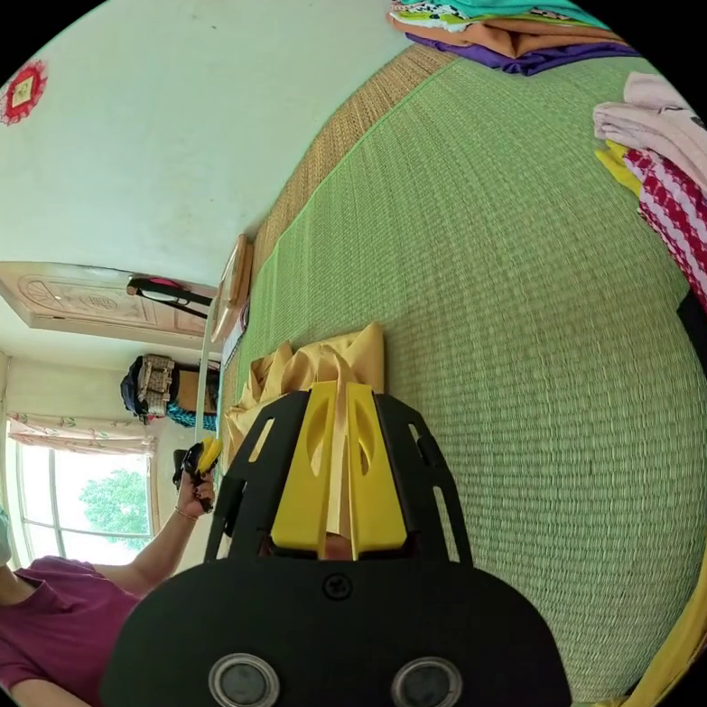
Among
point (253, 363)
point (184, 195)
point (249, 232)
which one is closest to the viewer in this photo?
point (253, 363)

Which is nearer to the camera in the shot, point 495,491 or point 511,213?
point 495,491

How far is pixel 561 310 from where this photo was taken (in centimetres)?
15.5

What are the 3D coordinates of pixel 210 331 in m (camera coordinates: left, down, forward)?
(0.781, -0.137, 1.265)

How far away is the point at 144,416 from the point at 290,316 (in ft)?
9.26

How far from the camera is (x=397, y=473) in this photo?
7.2 cm

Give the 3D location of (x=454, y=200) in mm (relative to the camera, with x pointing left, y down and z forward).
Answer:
(-116, -179, 254)

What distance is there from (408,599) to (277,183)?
1.11 metres

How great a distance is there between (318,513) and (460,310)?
8.71 inches

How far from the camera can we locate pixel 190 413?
243.3 cm

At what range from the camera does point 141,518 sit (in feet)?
7.33

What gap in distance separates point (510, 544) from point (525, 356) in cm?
14.6

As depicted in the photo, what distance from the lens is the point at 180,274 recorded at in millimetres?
1245

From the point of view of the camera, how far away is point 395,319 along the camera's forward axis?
29.6 cm

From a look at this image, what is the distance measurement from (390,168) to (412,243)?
0.597 ft

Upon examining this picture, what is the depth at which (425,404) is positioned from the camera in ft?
0.78

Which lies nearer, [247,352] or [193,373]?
[247,352]

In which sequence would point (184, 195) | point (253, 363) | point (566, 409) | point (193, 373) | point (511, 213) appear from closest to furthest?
point (566, 409), point (511, 213), point (253, 363), point (184, 195), point (193, 373)

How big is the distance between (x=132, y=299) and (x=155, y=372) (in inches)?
40.39

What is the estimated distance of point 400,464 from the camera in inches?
2.95

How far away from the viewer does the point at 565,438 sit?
0.13 metres

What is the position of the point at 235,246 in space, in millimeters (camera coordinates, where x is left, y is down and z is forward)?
(572, -545, 1124)

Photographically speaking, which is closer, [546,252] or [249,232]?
[546,252]
